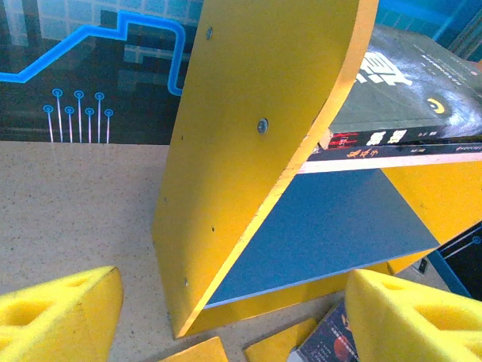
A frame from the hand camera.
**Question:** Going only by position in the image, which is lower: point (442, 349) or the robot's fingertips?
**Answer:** point (442, 349)

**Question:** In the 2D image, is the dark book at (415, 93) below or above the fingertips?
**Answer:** above

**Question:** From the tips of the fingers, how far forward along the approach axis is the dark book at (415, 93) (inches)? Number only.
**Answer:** 7.2

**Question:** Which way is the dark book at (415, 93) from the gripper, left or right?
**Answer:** right

